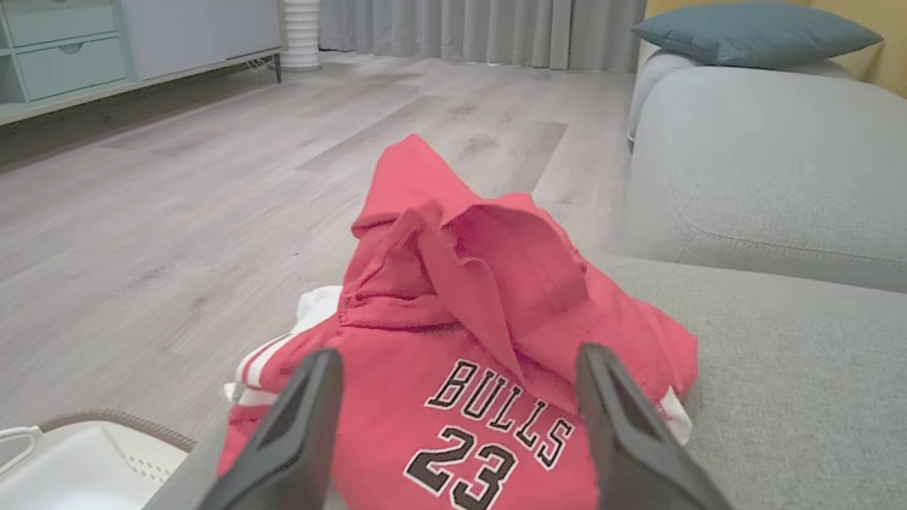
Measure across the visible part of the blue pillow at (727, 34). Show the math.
True span ≈ 63.9 cm
Edges: (637, 34), (878, 34)
Span in pixels = 878 - 637 = 241 px
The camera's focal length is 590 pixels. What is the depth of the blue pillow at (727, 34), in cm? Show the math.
Distance = focal length × true span / span in pixels = 590 × 63.9 / 241 = 156.4 cm
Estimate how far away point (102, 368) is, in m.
0.953
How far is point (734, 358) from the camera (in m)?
0.350
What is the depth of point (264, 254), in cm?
131.1
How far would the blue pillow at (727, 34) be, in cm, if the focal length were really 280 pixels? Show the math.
Distance = focal length × true span / span in pixels = 280 × 63.9 / 241 = 74.2 cm
